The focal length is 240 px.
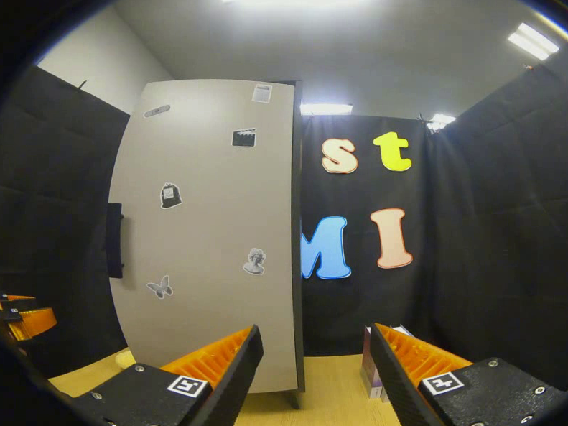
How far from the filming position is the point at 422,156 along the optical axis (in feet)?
3.375

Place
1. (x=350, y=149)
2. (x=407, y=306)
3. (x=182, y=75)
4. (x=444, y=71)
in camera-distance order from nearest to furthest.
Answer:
(x=407, y=306) → (x=350, y=149) → (x=444, y=71) → (x=182, y=75)

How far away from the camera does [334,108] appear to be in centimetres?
249.8

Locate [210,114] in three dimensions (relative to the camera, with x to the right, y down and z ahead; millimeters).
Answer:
(-157, -228, 413)

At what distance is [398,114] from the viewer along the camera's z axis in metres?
2.484

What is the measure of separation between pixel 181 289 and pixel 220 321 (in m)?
0.097

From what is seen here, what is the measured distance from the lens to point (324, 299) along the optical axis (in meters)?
0.889

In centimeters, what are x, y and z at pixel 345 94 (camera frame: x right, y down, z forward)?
(65.4, -158.1, 226.0)

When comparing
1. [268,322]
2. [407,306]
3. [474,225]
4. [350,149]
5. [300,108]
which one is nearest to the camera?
[268,322]

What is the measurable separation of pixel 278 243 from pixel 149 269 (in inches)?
9.86

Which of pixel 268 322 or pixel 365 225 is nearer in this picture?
pixel 268 322

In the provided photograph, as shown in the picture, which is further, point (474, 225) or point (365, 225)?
point (365, 225)

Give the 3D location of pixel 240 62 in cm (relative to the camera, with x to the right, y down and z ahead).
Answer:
(-49.9, -172.7, 180.7)

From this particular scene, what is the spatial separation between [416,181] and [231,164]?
950mm

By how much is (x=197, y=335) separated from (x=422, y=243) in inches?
38.08

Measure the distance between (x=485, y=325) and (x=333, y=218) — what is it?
835 mm

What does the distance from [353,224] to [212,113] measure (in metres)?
0.774

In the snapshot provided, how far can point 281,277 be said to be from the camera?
39.9cm

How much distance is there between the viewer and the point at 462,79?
1.477 m

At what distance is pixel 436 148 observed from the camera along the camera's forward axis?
967 mm

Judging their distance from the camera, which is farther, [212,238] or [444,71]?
[444,71]

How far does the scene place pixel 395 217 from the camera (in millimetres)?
949

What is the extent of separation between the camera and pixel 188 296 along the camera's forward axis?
362 millimetres
